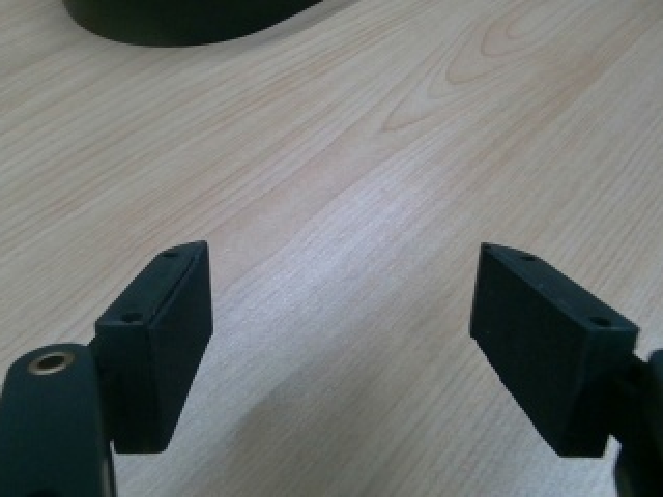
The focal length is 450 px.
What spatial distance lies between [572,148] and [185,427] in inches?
6.82

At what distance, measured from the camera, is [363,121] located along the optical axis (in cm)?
19.0

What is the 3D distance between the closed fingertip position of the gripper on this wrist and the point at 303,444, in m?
0.044

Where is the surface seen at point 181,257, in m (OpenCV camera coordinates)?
(-0.030, 0.002, 0.089)

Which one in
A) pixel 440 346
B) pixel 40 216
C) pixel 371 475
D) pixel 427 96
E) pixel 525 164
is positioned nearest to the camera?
pixel 371 475

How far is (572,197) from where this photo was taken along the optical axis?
6.63 inches

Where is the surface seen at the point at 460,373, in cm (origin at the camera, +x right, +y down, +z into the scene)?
(3.6, 3.5, 12.8)

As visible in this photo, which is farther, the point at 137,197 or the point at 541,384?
the point at 137,197

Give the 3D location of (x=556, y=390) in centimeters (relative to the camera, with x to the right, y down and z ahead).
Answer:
(3.7, 2.3, 7.6)

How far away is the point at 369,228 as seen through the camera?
0.157 meters

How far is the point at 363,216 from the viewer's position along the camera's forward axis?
6.29 inches

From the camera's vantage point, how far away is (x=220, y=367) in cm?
12.6

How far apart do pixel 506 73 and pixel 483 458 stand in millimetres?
170

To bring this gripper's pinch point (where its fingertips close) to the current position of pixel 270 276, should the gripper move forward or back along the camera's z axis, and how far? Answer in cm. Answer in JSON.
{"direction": "forward", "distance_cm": 3.0}

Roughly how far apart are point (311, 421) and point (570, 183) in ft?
0.422

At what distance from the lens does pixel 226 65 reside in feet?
0.690

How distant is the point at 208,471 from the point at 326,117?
0.460 ft

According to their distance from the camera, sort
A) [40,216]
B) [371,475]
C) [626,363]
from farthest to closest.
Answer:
[40,216], [371,475], [626,363]

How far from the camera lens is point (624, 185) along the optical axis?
173mm

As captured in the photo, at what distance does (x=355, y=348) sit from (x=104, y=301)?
0.079 metres

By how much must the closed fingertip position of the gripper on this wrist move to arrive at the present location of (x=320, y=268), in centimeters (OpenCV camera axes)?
(-0.6, -0.1, 3.3)

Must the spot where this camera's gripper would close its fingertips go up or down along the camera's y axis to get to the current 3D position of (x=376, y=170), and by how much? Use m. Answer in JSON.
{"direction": "up", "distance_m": 0.037}

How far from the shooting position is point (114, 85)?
0.654ft

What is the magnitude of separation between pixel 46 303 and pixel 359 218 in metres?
0.106

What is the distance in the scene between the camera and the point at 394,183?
16.9cm

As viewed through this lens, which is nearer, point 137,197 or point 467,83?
point 137,197

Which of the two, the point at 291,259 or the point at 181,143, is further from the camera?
the point at 181,143
